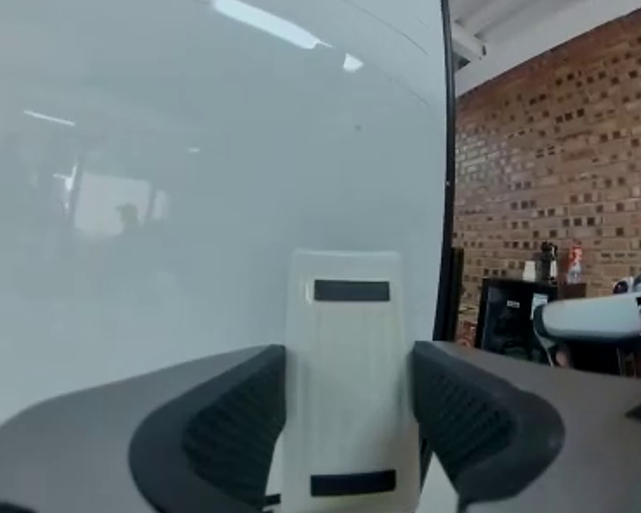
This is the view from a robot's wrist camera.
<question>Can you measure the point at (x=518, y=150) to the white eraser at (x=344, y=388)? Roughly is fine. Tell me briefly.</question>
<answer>Just about 2.2 metres.</answer>
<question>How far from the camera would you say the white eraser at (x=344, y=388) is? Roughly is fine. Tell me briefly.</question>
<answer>Roughly 0.1 metres from the viewpoint.</answer>
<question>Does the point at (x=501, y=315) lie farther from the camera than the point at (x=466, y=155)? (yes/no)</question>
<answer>no</answer>
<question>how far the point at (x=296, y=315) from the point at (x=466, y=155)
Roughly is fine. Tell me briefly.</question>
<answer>~2.5 metres</answer>
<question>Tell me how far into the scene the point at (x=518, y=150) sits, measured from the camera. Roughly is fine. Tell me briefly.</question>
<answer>Estimated at 1.5 metres.</answer>
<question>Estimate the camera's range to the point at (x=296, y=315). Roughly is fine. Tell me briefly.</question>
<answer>0.1 metres, roughly.</answer>
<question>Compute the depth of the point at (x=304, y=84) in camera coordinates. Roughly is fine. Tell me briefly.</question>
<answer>0.3 metres from the camera.</answer>
